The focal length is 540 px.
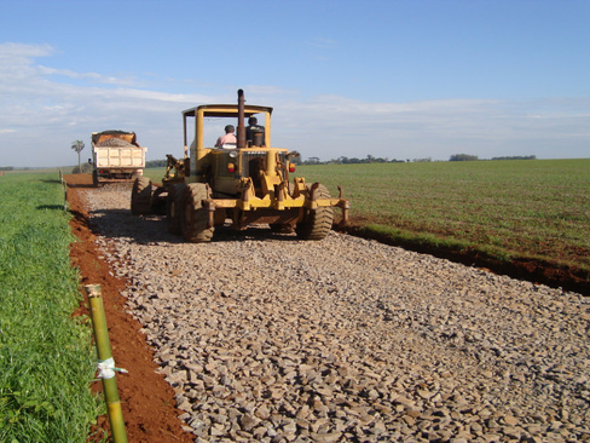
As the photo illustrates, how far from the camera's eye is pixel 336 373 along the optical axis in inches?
177

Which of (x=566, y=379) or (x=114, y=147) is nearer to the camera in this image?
(x=566, y=379)

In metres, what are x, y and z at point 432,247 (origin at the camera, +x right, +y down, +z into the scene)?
(2.57, 0.49, 10.41)

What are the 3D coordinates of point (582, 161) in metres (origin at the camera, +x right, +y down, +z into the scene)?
(37.64, -7.87, 73.99)

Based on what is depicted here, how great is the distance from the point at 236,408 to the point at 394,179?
110 feet

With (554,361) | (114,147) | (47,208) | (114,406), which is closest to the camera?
(114,406)

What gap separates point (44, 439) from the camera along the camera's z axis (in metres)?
2.84

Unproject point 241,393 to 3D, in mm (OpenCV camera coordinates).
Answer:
(-417, 1330, 4190)

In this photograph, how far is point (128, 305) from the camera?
21.0 ft

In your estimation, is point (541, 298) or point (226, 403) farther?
point (541, 298)

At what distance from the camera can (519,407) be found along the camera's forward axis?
4.07 m

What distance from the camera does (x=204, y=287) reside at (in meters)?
7.19

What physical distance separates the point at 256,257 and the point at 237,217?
1.45 meters

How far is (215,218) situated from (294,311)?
4.66 metres

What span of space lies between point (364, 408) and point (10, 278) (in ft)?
13.8

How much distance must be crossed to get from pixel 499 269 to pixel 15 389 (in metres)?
7.61

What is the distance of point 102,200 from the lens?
20.2 meters

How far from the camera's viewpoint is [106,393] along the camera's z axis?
2.67 metres

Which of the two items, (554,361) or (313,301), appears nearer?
(554,361)

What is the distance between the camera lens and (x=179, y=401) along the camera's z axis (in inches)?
159

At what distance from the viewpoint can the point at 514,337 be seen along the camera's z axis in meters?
5.54

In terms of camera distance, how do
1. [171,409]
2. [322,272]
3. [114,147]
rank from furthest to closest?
1. [114,147]
2. [322,272]
3. [171,409]

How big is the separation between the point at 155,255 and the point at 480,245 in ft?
19.0
